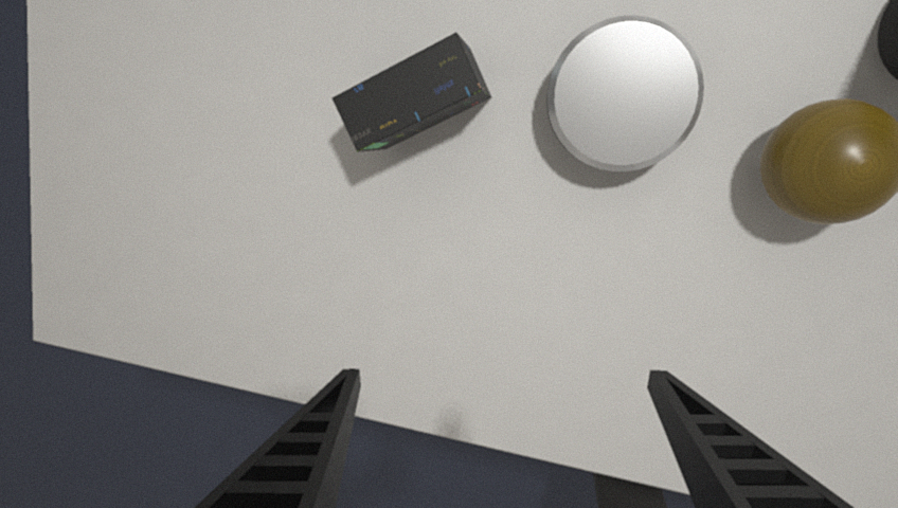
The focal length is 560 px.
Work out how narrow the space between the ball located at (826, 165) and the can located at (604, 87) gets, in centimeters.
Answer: 4.0 centimeters
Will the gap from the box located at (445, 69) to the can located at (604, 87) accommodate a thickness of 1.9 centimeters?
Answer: yep
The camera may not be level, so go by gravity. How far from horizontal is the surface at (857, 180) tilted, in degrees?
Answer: 11°
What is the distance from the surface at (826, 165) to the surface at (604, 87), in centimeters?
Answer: 11.7 centimeters
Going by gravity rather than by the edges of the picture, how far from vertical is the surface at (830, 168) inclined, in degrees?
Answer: 67°
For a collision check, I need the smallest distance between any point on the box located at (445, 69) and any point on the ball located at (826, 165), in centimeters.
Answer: 15.7 centimeters
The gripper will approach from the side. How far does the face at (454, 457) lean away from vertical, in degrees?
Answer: 90°
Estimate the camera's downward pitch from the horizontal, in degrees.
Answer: 75°
